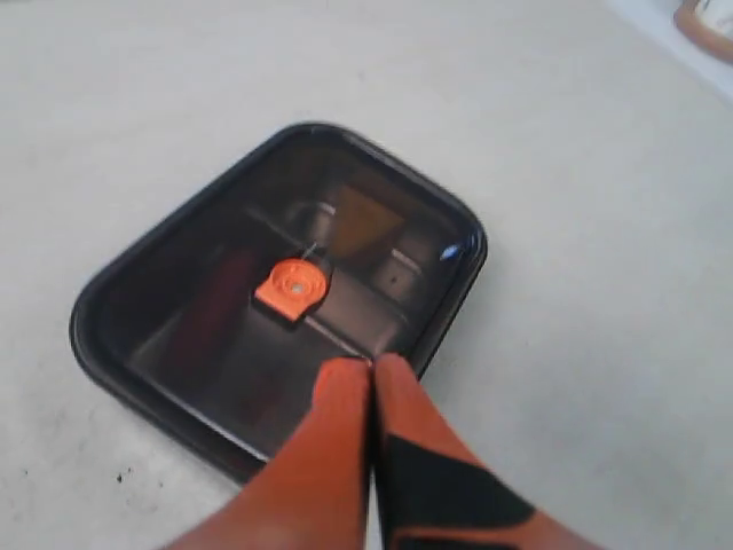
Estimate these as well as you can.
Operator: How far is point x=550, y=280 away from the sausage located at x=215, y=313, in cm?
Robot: ~25.9 centimetres
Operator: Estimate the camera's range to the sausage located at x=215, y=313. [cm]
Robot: ~32.1 centimetres
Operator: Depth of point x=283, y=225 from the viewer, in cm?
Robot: ~35.6 centimetres
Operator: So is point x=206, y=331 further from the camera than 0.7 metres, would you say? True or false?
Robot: false
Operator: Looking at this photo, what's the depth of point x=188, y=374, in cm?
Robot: ~30.4 centimetres
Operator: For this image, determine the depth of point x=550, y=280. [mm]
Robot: ~441 millimetres
